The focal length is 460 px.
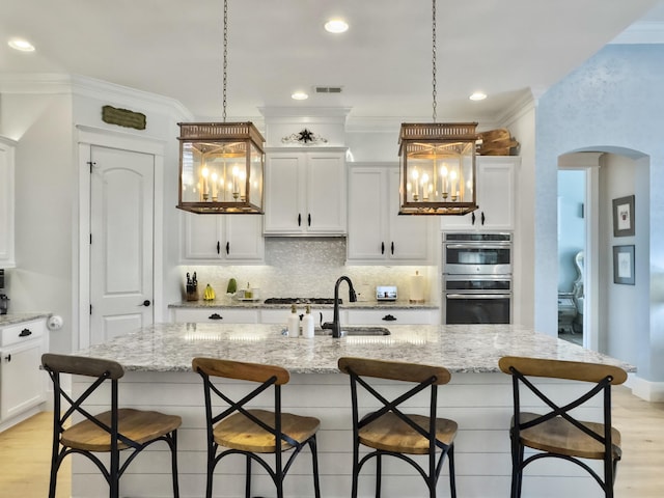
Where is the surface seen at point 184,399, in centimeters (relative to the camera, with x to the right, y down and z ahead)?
(-78, 79, 239)

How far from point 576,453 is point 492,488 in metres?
0.68

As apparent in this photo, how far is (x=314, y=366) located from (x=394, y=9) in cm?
224

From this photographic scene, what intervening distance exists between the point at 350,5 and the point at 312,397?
92.2 inches

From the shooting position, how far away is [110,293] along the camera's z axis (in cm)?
430

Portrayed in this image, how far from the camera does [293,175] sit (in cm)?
489

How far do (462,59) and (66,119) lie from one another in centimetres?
345

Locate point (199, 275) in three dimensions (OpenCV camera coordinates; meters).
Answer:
(-1.53, 0.31, 5.27)

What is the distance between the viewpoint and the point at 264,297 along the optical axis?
5.29 meters

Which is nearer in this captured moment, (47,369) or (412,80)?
(47,369)

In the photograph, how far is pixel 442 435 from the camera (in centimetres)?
201

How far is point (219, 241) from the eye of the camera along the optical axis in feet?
16.3

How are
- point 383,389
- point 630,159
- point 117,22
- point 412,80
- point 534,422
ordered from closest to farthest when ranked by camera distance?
1. point 534,422
2. point 383,389
3. point 117,22
4. point 412,80
5. point 630,159

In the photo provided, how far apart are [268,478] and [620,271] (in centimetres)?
441

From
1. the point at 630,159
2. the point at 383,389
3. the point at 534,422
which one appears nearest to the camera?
the point at 534,422

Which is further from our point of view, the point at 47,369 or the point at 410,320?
the point at 410,320

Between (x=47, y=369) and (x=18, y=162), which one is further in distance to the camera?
(x=18, y=162)

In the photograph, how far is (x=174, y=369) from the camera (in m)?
2.12

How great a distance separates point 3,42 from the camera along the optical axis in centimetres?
337

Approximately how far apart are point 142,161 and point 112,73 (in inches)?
34.2

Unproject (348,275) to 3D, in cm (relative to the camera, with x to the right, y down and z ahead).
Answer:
(18, 30, 522)

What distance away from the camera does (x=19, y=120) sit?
4.09 metres

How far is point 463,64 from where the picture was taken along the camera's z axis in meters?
3.71
